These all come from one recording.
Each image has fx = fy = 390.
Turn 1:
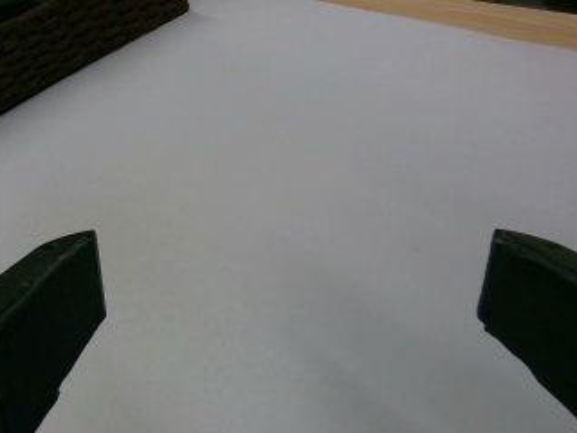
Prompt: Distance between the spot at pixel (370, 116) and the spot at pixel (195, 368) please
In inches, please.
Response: 8.3 inches

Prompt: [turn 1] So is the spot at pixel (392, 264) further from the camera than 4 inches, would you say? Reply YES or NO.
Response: YES

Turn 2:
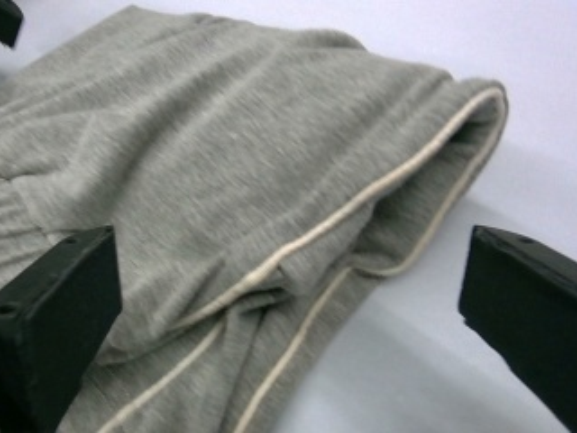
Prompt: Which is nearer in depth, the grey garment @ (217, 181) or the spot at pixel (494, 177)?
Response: the grey garment @ (217, 181)

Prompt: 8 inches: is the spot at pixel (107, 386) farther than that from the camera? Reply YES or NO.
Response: NO

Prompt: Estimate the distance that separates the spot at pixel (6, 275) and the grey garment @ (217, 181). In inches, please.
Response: 2.6 inches

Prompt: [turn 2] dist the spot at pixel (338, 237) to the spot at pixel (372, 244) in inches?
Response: 1.3 inches

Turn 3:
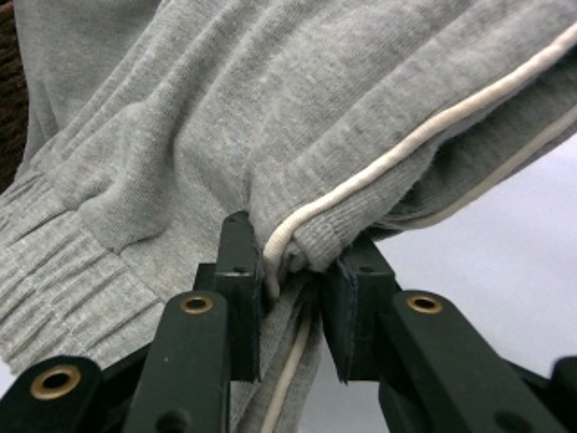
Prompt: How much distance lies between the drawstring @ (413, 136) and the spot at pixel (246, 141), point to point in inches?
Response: 1.7 inches

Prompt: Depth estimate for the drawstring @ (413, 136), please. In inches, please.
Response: 2.9 inches

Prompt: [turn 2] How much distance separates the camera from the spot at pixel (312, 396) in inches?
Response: 4.8 inches

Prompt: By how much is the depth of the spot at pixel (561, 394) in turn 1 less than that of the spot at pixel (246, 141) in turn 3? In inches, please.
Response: 0.9 inches

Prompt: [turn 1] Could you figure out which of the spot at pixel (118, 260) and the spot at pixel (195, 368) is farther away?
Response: the spot at pixel (118, 260)

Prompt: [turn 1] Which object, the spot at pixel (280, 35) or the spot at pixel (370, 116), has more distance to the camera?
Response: the spot at pixel (280, 35)

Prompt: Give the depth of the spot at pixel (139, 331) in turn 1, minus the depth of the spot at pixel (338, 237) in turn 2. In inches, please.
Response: 3.4 inches

